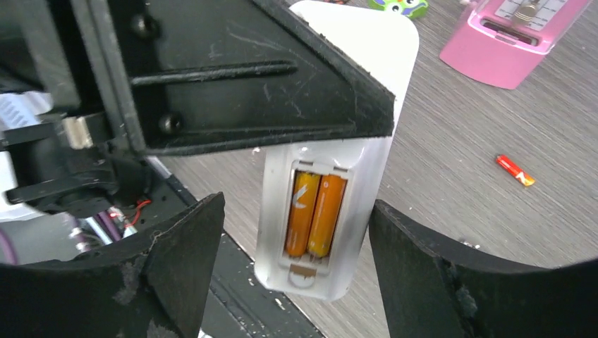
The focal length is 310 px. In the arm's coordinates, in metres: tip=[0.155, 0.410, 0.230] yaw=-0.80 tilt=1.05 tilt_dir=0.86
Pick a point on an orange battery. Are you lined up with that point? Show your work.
Orange battery: pixel (333, 184)
Going straight down, the gripper lands at: (294, 204)
Gap right in the picture ≈ 0.021 m
Gap up in the picture ≈ 0.006 m
Picture right, in the arm's axes = (cos(yaw), sin(yaw)) = (cos(-0.80), sin(-0.80)) = (0.697, -0.717)
Picture up, in the arm's axes = (-sin(yaw), cos(yaw)) = (0.717, 0.697)
Move = gap right * picture right + gap up * picture up = 0.021 * (0.697, -0.717) + 0.006 * (0.717, 0.697) = (0.019, -0.011) m
Goal = tip + move = (0.155, 0.410) + (0.019, -0.011) = (0.174, 0.399) m
Distance to move = sqrt(0.019^2 + (-0.011)^2) = 0.022 m
Lined up (within 0.02 m)? 0.022 >= 0.02, so no
